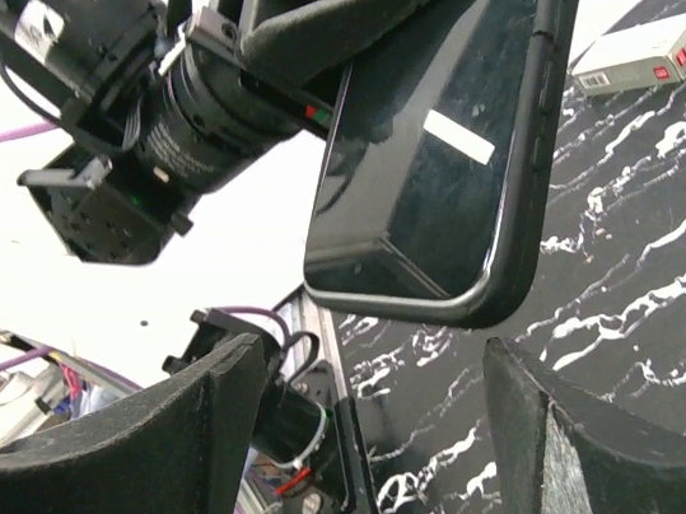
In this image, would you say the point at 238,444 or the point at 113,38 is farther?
the point at 113,38

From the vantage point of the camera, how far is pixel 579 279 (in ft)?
1.292

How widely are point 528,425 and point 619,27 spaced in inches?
26.30

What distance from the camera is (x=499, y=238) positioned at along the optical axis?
0.341ft

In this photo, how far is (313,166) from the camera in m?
0.691

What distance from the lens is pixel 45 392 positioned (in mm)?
1261

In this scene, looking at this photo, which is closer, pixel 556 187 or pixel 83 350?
pixel 83 350

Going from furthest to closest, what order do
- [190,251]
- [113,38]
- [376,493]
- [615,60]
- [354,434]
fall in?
[190,251], [615,60], [354,434], [376,493], [113,38]

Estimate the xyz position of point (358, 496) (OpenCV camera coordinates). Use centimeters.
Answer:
(1.2, 18.3, 41.4)

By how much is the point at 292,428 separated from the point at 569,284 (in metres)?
0.252

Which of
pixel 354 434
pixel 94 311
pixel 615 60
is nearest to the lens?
pixel 94 311

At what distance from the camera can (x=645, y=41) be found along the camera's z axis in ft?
1.602

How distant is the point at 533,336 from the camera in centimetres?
38.9

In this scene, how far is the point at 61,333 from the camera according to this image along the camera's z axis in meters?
0.423

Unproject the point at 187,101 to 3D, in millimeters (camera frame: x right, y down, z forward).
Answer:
(-62, -63, 235)

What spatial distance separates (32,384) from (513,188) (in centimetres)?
140.5

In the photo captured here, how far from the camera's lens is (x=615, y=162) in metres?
0.456

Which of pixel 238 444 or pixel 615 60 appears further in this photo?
pixel 615 60

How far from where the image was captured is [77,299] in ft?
1.397

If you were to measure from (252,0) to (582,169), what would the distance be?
0.397 metres

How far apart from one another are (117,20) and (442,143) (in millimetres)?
171

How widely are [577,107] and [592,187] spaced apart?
15.0 centimetres

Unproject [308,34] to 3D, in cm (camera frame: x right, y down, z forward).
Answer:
(-0.9, -6.2, 15.9)
